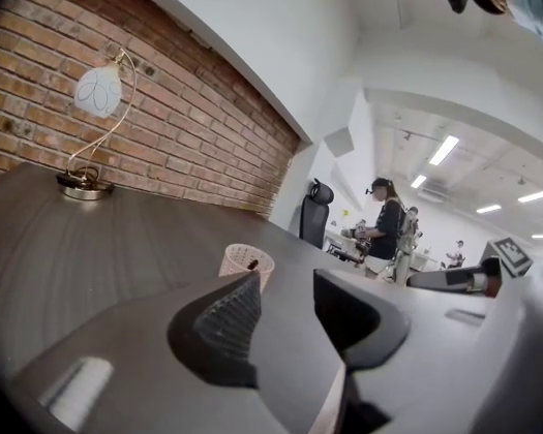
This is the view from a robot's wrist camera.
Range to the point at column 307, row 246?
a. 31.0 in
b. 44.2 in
a.
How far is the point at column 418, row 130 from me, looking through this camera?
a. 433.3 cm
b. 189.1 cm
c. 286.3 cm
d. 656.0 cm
b.
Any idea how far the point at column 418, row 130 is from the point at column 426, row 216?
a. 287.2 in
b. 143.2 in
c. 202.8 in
b.
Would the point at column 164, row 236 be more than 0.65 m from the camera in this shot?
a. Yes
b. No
b.
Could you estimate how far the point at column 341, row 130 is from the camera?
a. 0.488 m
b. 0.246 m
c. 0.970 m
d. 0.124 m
c.
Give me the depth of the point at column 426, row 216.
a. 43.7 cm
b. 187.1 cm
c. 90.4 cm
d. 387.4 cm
d.
